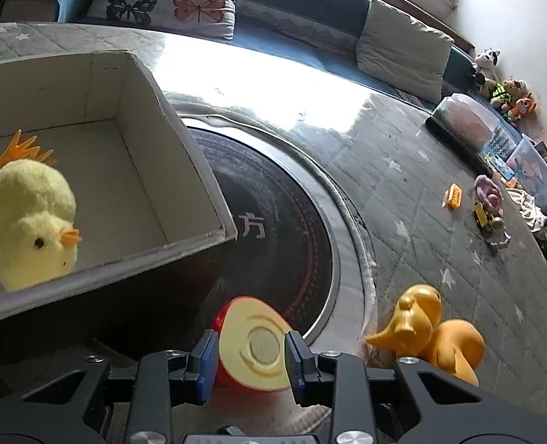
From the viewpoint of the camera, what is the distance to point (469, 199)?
1.580 ft

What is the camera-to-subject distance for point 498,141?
1.788 m

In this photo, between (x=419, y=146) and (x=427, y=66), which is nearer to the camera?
(x=419, y=146)

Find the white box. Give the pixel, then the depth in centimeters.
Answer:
(173, 128), 19.9 centimeters

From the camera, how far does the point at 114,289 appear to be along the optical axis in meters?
0.134

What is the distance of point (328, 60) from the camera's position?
162.0 centimetres

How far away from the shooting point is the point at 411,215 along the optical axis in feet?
1.228

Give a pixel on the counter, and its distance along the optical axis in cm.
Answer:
(416, 185), 42.5 cm

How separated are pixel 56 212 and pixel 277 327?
0.140m

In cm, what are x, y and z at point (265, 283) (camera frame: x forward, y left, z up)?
(24.6, 0.6, -4.3)

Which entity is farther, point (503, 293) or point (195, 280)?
point (503, 293)

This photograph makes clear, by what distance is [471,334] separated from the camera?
0.759 ft

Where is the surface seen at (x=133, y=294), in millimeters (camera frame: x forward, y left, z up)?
(149, 63, -32)

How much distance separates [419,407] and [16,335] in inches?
5.95

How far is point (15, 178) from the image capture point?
144 millimetres

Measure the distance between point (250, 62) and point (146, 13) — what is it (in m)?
1.024

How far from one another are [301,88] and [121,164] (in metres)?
0.303

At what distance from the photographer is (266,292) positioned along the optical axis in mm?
242

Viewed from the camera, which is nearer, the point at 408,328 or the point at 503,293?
the point at 408,328

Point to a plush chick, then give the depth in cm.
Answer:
[27, 223], 14.1 cm
